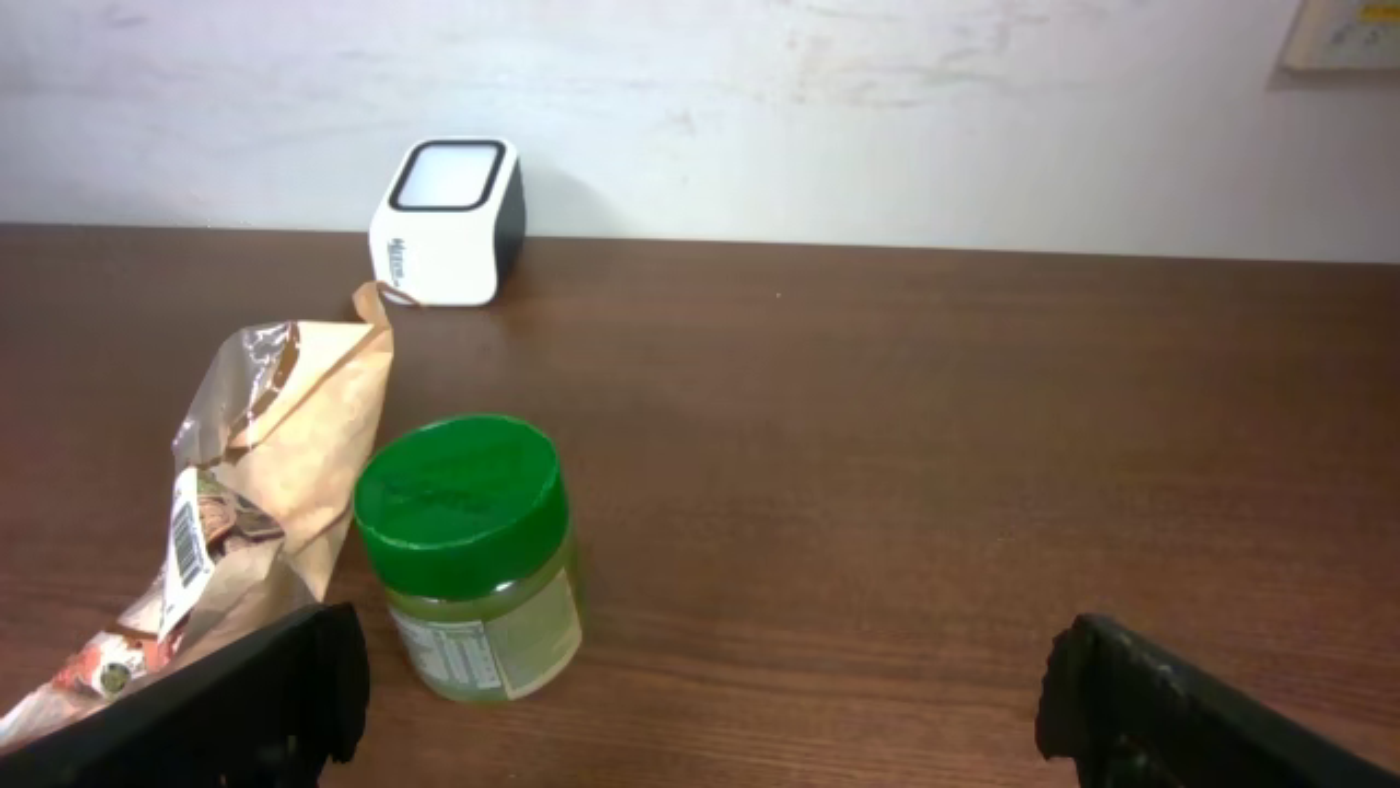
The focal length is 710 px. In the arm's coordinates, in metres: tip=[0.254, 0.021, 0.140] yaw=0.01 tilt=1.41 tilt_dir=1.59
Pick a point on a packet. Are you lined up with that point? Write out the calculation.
Packet: pixel (274, 436)
Going straight down, the gripper lands: below the image
Error right in the image ≈ -0.161 m
Error up in the image ≈ 0.152 m
Image right, in the arm's axes = (cos(yaw), sin(yaw)) = (cos(0.01), sin(0.01)) = (1.000, 0.010)
Image up, in the arm's axes = (-sin(yaw), cos(yaw)) = (-0.010, 1.000)
Move = error right * image right + error up * image up = -0.161 * (1.000, 0.010) + 0.152 * (-0.010, 1.000) = (-0.163, 0.150) m
Goal = tip + move = (0.254, 0.021) + (-0.163, 0.150) = (0.091, 0.171) m
Distance to move = sqrt((-0.163)^2 + 0.150^2) = 0.222 m
Lined up (within 0.02 m)? 0.222 >= 0.02, so no
